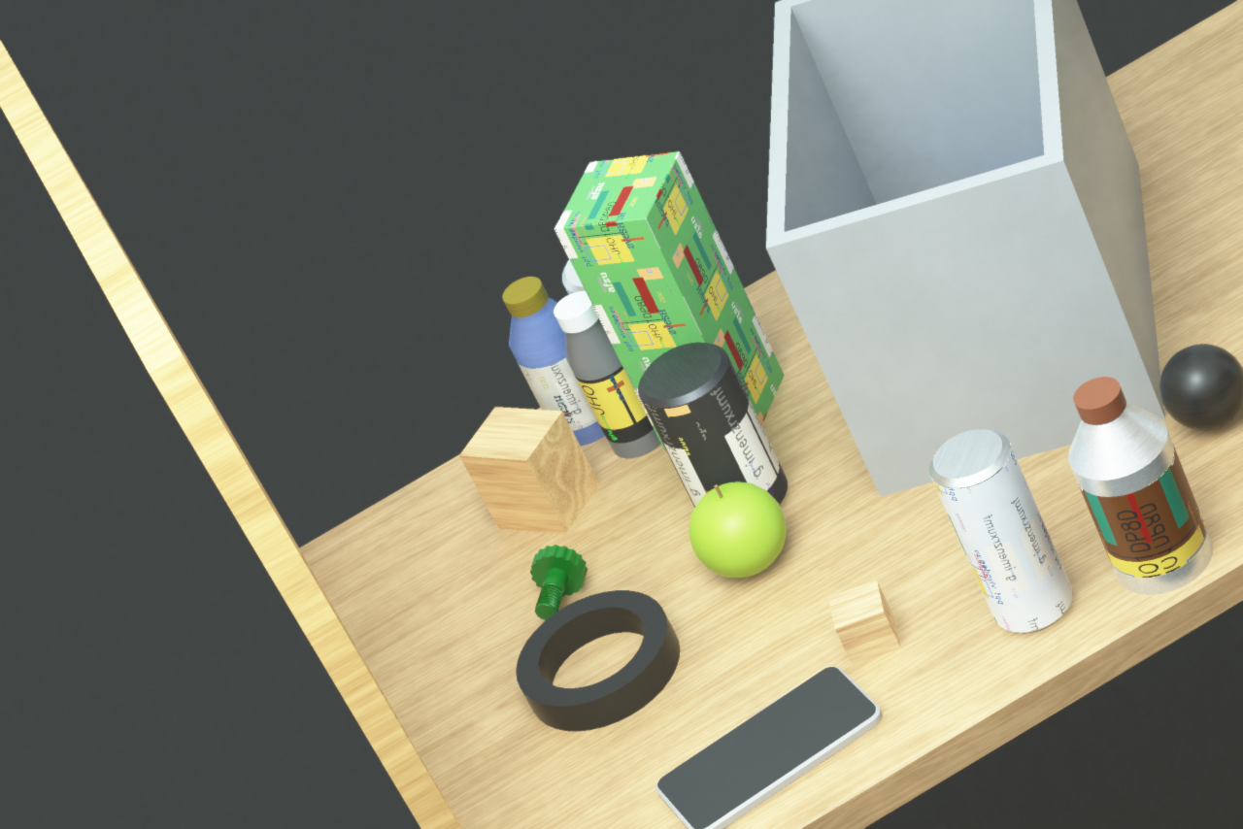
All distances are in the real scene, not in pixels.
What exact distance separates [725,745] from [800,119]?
452 mm

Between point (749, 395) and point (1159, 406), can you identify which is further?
point (749, 395)

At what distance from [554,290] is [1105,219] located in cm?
162.0

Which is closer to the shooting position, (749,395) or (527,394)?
(749,395)

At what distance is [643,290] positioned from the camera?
8.242ft

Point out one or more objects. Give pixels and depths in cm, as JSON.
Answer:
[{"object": "block", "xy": [529, 470], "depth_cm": 255.2}, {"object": "can", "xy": [1001, 530], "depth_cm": 225.8}]

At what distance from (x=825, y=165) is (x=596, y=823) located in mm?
508

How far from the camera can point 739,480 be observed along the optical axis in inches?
97.72

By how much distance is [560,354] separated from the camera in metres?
2.613

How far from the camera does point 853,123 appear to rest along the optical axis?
263.8 cm

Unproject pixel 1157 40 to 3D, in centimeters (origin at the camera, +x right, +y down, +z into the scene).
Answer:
(57.2, -40.0, 390.3)

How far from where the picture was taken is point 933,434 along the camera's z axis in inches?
96.20

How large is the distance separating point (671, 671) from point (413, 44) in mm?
2235

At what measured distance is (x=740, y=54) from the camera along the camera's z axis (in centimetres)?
421.5

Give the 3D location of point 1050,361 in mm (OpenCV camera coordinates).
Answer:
(282, -35, 2401)

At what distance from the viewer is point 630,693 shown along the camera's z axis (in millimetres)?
2396

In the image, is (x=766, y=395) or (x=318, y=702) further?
(x=318, y=702)

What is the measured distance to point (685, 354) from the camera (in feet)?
8.127
